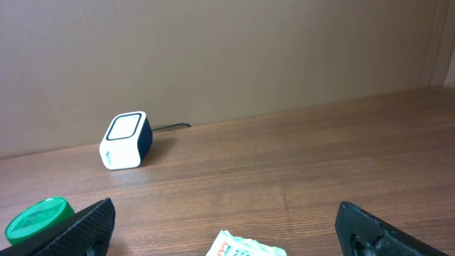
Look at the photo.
How far is the pale green tissue pack at pixel (229, 245) from the end effector fingertips in centimetres? Answer: 18.6
